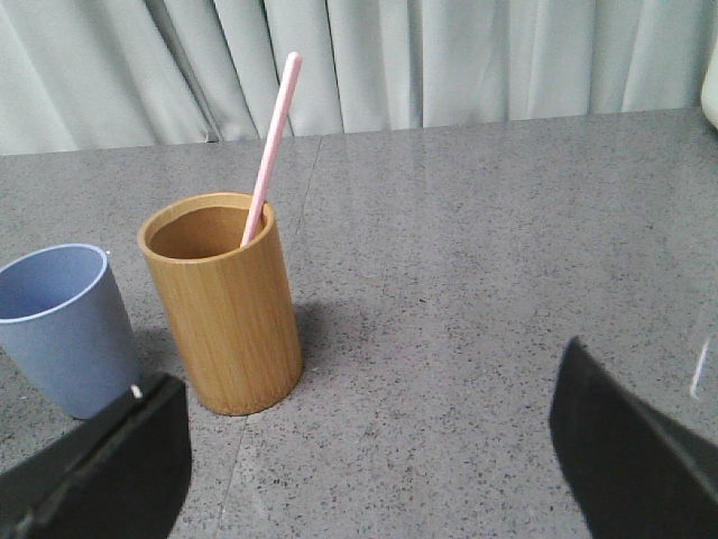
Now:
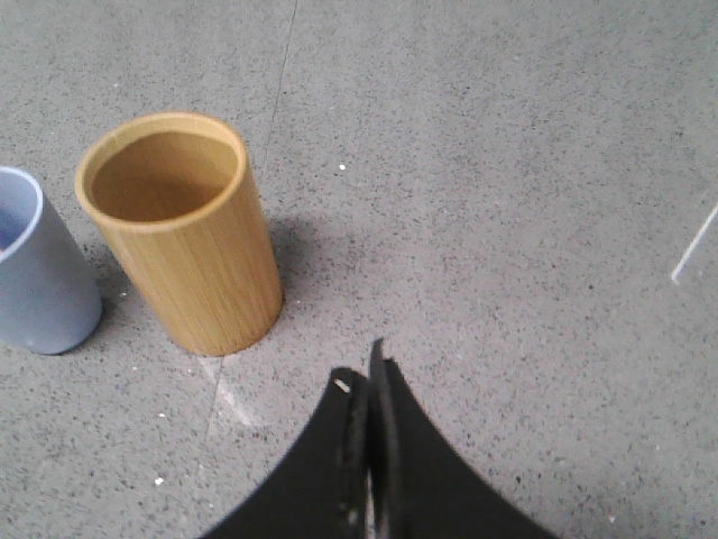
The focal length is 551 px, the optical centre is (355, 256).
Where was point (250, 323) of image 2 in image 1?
[274, 380]
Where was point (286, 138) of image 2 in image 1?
[307, 246]
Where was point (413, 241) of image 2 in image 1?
[420, 316]
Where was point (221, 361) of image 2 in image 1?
[245, 419]
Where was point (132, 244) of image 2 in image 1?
[180, 278]
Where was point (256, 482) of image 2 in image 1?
[276, 522]
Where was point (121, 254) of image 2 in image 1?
[169, 295]
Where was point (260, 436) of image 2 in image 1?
[281, 482]
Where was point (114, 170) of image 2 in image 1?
[168, 236]
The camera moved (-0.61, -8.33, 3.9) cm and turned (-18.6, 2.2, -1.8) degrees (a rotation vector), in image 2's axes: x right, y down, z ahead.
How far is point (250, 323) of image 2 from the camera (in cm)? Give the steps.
In image 1: (274, 380)
Lens distortion: small
Without the rotation = (274, 380) rotated by (18.6, -2.2, 1.8) degrees = (253, 196)
Parallax in y = 196 - 323 = -127 px
Pixels from centre = 196 - 256 = -60 px
Depth = (focal length × move down - pixels from centre × move ahead) / parallax = (551 × (-8.33) - (-60) × 3.9) / (-127) = (-4589.83 - (-234)) / (-127) = -4355.83 / (-127) = 34.3 cm
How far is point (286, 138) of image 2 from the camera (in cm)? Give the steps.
In image 1: (307, 246)
Lens distortion: small
Without the rotation = (307, 246) rotated by (18.6, -2.2, 1.8) degrees = (285, 57)
Parallax in y = 57 - 138 = -81 px
Pixels from centre = 57 - 256 = -199 px
Depth = (focal length × move down - pixels from centre × move ahead) / parallax = (551 × (-8.33) - (-199) × 3.9) / (-81) = (-4589.83 - (-776.1)) / (-81) = -3813.73 / (-81) = 47.1 cm
